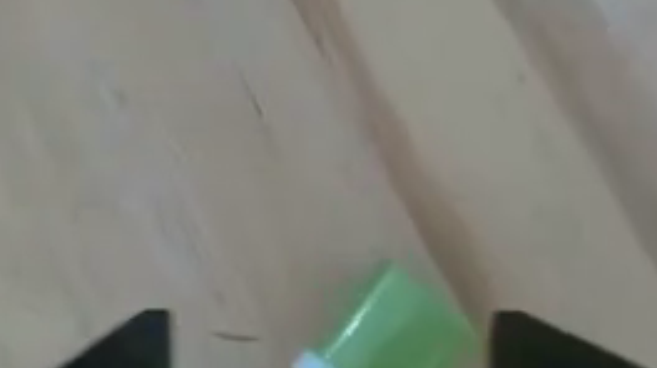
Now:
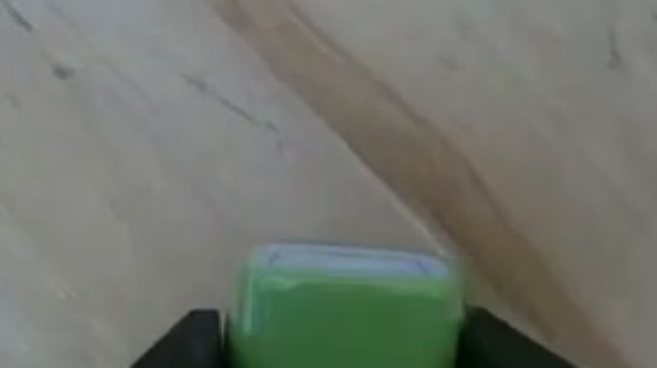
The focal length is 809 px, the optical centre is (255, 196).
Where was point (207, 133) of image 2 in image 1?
[338, 190]
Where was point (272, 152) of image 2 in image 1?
[371, 212]
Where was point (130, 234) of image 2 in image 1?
[275, 233]
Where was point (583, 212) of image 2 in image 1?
[531, 293]
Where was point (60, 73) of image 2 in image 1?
[265, 133]
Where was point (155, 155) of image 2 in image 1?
[305, 194]
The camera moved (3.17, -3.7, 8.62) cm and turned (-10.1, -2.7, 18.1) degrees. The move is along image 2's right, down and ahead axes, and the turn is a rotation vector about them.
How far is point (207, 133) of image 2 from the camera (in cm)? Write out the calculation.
In image 1: (338, 190)
Lens distortion: small
Without the rotation = (338, 190) rotated by (10.1, 2.7, -18.1) degrees = (349, 15)
Disparity in x = 349 − 207 = 142 px
Pixels from centre = 349 − 255 = 94 px
Depth = (focal length × move right − pixels from centre × move ahead) ÷ disparity = (809 × 3.17 − 94 × 8.62) ÷ 142 = (2564.53 − 810.28) ÷ 142 = 1754.25 ÷ 142 = 12.4 cm
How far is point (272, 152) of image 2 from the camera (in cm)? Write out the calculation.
In image 1: (371, 212)
Lens distortion: small
Without the rotation = (371, 212) rotated by (10.1, 2.7, -18.1) degrees = (388, 26)
Disparity in y = 26 − 152 = -126 px
Pixels from centre = 26 − 196 = -170 px
Depth = (focal length × move down − pixels from centre × move ahead) ÷ disparity = (809 × (-3.7) − (-170) × 8.62) ÷ (-126) = (-2993.3 − (-1465.4)) ÷ (-126) = -1527.9 ÷ (-126) = 12.1 cm
